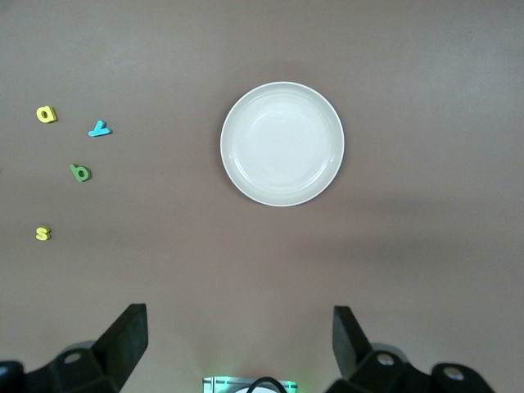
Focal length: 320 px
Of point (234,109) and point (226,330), point (234,109) is higher.
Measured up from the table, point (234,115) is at 19 mm.
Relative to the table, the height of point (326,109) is 19 mm.
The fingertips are 392 mm off the table.
